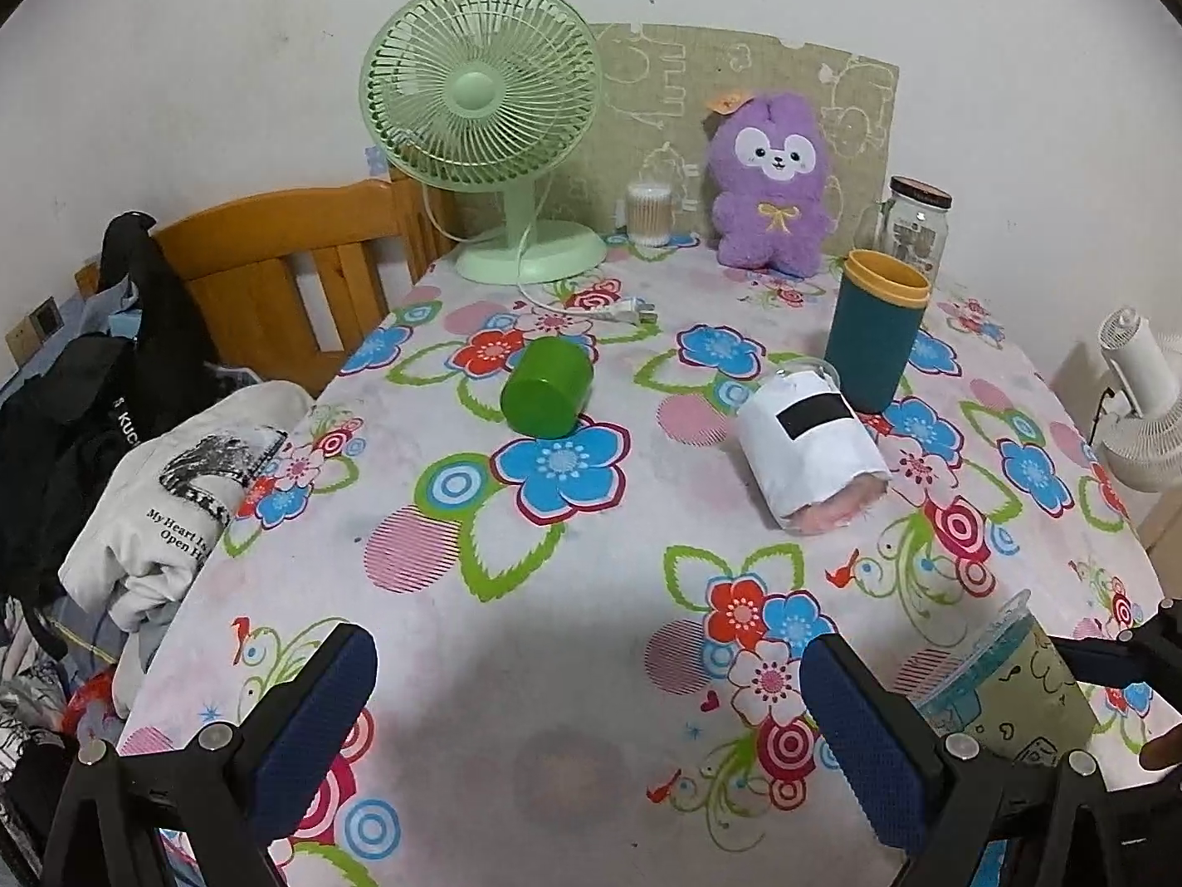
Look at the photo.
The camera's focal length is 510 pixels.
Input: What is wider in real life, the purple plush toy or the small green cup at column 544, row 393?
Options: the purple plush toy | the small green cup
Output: the purple plush toy
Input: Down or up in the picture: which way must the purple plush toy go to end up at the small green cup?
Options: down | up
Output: down
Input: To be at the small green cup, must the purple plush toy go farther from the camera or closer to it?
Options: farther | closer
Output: closer
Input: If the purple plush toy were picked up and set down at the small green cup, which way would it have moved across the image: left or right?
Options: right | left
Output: left
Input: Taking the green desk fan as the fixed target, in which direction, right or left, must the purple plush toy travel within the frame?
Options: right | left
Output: left
